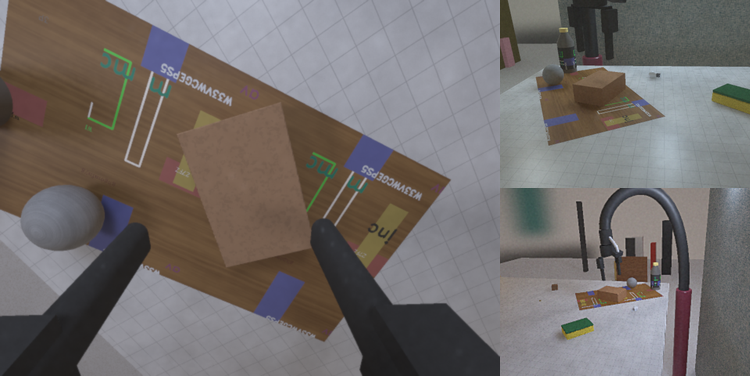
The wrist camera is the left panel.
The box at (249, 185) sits 7 cm from the gripper's fingertips.
